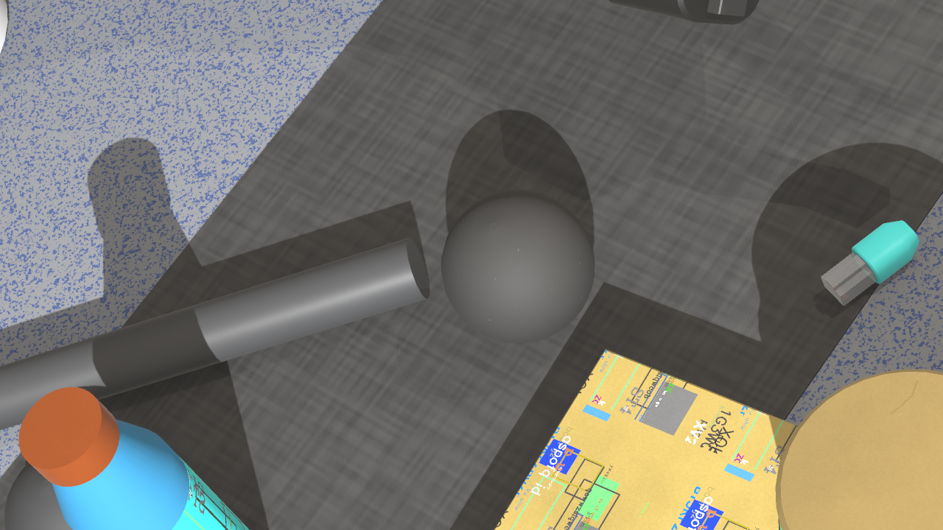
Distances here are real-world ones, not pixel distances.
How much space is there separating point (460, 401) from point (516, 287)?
0.202 feet

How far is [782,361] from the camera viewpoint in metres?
0.825

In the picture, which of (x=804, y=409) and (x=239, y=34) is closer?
(x=804, y=409)

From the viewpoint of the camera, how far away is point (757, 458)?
76.7cm

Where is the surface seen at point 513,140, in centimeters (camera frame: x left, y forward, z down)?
(-1.7, 92.0, -5.0)

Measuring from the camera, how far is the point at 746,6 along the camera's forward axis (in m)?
0.834

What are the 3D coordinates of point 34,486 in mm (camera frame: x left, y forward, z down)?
(158, 836, 81)

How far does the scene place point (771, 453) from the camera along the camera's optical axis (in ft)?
2.514

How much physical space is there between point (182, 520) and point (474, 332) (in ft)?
0.495

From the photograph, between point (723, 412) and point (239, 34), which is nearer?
point (723, 412)

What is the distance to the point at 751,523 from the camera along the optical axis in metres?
0.755

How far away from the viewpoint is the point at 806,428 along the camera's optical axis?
0.683 meters

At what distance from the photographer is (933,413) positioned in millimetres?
672

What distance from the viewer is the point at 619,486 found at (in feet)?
2.555

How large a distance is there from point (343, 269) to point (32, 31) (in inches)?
9.81

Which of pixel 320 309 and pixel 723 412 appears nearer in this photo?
pixel 723 412

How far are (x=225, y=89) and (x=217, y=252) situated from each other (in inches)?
3.35
